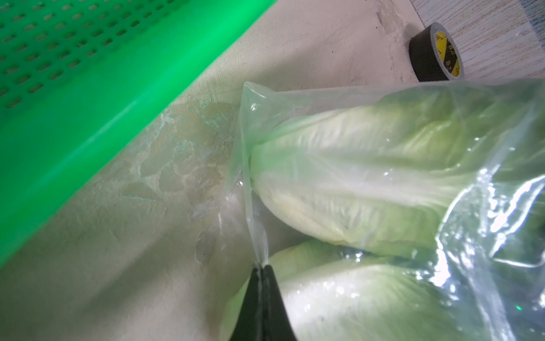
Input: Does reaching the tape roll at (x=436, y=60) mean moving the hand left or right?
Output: Easy: right.
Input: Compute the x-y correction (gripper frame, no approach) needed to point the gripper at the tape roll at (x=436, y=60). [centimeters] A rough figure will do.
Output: You'd move 27 centimeters to the right and 9 centimeters up.
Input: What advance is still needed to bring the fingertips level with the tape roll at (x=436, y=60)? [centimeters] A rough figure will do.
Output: 27 centimeters.
